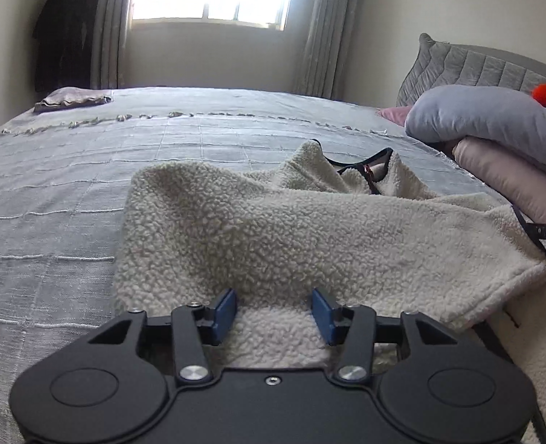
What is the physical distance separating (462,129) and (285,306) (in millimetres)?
888

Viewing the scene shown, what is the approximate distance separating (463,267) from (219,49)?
2303 millimetres

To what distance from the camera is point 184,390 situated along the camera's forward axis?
0.169 ft

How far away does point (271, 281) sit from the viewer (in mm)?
147

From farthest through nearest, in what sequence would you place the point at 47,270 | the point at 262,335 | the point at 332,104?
the point at 332,104 → the point at 47,270 → the point at 262,335

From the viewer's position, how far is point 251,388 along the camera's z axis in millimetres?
54

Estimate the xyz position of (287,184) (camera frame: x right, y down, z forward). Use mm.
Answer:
(15, -40, 288)

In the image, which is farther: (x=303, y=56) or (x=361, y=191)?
(x=303, y=56)

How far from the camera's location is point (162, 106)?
69.3cm

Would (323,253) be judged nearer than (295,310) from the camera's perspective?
No

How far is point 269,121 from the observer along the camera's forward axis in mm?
652

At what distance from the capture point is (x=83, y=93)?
761 millimetres

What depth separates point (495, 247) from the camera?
0.706ft

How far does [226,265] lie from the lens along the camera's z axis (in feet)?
0.505

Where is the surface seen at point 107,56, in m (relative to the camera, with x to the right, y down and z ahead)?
(-1.233, -1.253, 1.438)

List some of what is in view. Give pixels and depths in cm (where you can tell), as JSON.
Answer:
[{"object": "padded headboard", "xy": [476, 66]}, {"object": "grey pillow", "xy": [495, 120]}, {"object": "fleece jacket", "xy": [314, 233], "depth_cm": 18.5}, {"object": "small folded cloth", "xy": [74, 99], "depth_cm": 68.9}, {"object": "dark-trimmed collar", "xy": [365, 165]}, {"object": "window", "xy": [209, 3]}]

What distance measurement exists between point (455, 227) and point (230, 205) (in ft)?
0.746

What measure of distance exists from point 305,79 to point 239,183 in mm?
2198
